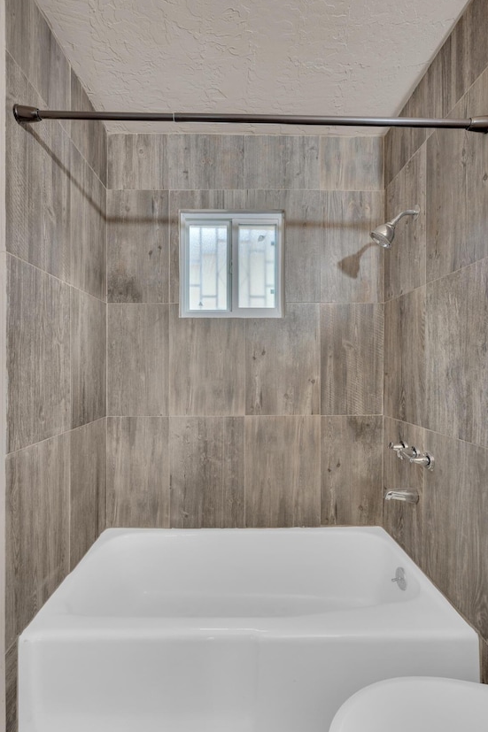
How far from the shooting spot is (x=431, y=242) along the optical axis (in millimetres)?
1800

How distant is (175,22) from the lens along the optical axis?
1603mm

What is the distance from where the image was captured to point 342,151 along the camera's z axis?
2.35m

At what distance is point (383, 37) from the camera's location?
66.5 inches

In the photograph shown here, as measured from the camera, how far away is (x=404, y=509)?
206 centimetres

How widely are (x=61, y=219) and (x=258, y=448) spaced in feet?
4.46

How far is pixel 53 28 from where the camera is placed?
1655mm

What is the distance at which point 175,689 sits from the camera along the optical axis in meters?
1.41

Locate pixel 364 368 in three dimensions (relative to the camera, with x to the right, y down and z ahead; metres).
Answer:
(0.61, 0.01, 2.36)

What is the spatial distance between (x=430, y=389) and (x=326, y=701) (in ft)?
3.67

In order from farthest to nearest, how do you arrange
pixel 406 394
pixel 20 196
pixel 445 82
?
1. pixel 406 394
2. pixel 445 82
3. pixel 20 196

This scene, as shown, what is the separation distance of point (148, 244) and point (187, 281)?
0.86ft

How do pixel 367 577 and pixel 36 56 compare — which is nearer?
pixel 36 56

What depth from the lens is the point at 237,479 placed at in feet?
7.65

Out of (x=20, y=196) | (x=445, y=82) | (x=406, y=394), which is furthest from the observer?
(x=406, y=394)

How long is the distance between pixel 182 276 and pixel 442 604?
179 cm

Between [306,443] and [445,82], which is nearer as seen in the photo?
[445,82]

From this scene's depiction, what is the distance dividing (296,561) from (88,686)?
1090mm

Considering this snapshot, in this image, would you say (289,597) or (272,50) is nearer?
(272,50)

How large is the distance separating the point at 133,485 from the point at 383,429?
4.25 ft

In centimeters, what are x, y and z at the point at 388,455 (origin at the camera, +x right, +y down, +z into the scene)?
(71, 44, 229)

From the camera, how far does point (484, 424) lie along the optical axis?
1407 mm

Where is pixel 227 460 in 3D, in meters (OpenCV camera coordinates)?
(-0.08, 0.48, 2.33)
